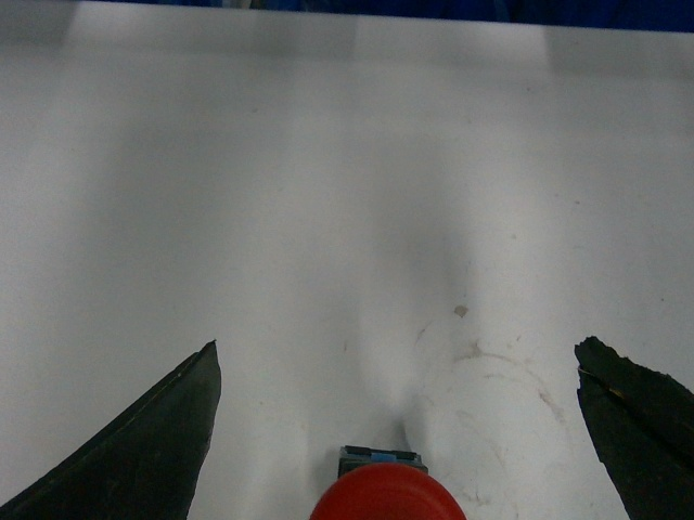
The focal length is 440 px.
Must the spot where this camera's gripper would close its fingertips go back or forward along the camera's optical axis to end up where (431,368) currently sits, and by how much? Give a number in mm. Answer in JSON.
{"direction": "forward", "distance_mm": 74}

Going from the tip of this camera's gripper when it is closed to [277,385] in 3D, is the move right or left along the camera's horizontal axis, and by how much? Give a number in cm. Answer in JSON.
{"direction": "left", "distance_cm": 3.9}

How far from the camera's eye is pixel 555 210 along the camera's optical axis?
0.660ft

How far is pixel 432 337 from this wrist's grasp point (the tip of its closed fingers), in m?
0.082

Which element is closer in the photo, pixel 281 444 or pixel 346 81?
pixel 281 444

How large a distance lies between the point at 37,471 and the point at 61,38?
0.696 feet

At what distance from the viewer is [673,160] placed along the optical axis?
213 mm

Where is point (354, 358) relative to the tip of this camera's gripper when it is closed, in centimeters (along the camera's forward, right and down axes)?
(7.5, -0.9, 1.3)

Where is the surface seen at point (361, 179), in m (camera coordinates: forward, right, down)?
(0.204, 0.003, -0.042)

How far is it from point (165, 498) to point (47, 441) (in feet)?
0.381

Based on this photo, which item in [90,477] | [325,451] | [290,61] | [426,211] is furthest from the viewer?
[290,61]

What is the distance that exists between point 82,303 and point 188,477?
4.93 inches

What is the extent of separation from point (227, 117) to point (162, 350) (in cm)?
11.5

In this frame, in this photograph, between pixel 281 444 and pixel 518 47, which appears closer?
pixel 281 444

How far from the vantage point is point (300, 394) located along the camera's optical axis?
0.169m

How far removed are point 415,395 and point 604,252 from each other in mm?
107

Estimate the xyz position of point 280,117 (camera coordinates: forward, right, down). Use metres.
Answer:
(0.215, -0.037, -0.074)

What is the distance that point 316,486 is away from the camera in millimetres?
158

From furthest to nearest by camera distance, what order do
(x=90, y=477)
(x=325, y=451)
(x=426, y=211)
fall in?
(x=426, y=211), (x=325, y=451), (x=90, y=477)

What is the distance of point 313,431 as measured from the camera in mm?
164

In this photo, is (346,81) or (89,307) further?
(346,81)

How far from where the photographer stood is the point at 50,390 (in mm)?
167

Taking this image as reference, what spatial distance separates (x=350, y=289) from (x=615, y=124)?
0.524 feet

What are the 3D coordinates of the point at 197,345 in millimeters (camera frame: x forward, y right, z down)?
(175, -63, 30)

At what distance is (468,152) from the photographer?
211 mm

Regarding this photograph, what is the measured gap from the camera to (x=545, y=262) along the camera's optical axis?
0.192 meters

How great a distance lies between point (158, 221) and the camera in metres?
0.194
